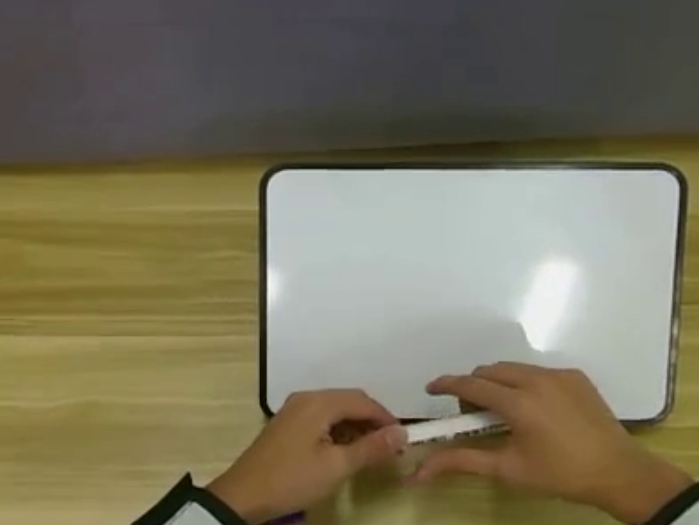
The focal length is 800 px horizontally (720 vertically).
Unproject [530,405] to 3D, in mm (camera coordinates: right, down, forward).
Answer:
(107, 94, 497)

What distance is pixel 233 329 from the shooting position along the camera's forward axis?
0.657m

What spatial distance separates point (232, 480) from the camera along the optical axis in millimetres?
483

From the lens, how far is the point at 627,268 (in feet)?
1.907

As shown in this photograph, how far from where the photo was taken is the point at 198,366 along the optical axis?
0.632m

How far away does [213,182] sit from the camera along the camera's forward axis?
735mm

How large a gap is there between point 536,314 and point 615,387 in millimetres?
84

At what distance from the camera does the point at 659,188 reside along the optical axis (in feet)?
1.884

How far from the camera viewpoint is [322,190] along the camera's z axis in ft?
1.842

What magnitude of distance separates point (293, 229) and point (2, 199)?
307 millimetres

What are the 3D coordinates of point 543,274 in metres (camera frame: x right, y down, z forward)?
(0.134, 0.009, 0.577)

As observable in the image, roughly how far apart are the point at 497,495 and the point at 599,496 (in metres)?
0.118

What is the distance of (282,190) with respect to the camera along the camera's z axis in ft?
1.844

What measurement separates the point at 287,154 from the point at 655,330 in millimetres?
370

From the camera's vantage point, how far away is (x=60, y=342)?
63.3cm

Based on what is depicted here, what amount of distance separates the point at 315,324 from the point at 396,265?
75mm

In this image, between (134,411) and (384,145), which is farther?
(384,145)

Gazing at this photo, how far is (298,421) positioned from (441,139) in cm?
40.7

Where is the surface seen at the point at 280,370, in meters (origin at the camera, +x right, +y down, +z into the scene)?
(-0.051, 0.087, 0.587)
